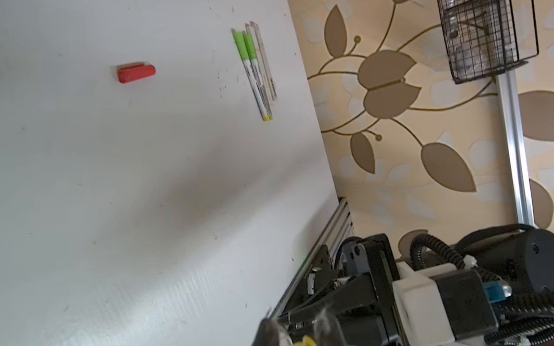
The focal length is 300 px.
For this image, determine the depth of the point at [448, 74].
64.0 centimeters
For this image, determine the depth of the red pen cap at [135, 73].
31.7 centimeters
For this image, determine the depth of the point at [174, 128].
36.1 centimeters
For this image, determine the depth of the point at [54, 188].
25.3 centimeters
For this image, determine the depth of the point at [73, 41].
28.0 centimeters
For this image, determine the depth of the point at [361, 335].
22.2 centimeters
